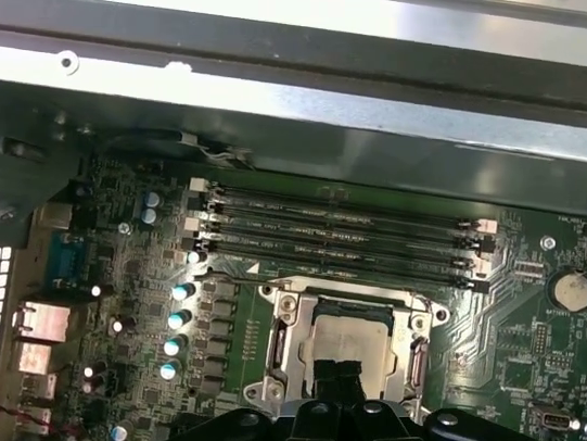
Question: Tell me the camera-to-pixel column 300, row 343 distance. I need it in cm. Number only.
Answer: 22.3

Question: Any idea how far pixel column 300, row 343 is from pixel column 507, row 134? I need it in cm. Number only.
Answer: 16.6

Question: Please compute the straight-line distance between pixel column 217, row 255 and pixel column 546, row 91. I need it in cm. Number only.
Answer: 18.2

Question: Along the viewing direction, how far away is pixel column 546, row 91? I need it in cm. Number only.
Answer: 8.1

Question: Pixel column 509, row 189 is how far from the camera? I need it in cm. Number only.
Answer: 18.9

